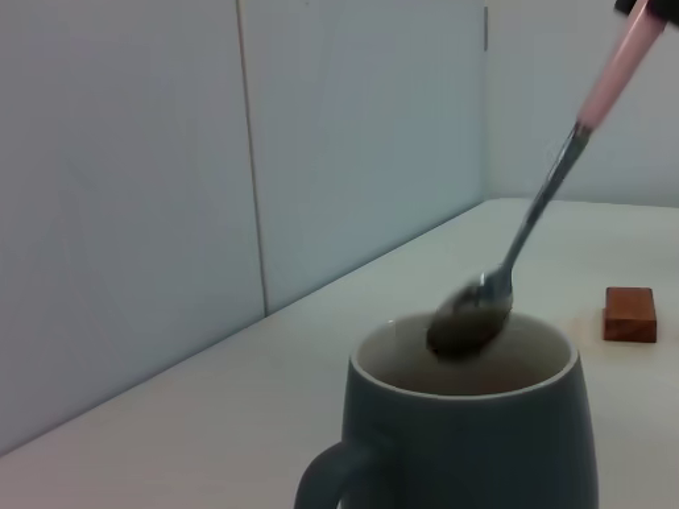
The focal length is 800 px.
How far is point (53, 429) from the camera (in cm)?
42.5
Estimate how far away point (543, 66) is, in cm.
81.3
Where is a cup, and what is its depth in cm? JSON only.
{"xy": [462, 472], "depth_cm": 24.0}
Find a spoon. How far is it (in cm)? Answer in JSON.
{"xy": [470, 318], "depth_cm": 30.0}
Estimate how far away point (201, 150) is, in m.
0.489
